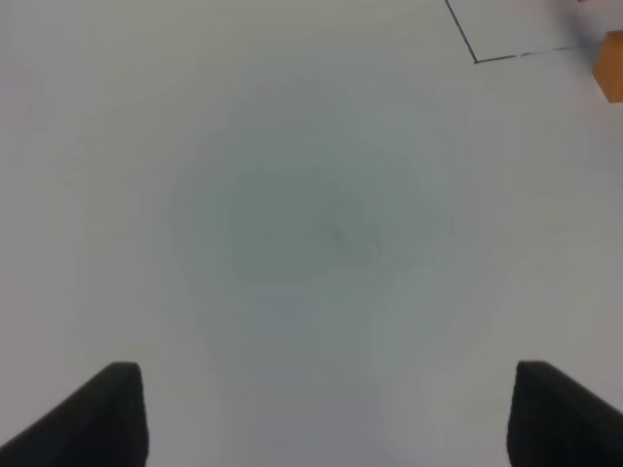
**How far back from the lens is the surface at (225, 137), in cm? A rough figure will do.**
49 centimeters

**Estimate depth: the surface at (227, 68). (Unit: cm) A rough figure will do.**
53 centimeters

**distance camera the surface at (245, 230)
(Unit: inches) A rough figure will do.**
17 inches

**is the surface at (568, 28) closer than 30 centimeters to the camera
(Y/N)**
N

